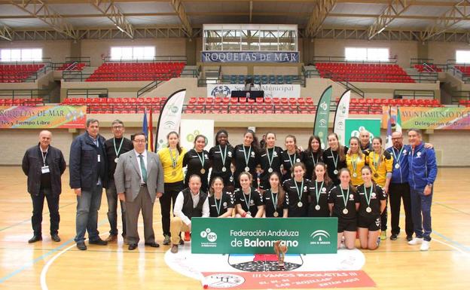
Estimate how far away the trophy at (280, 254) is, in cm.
502.3
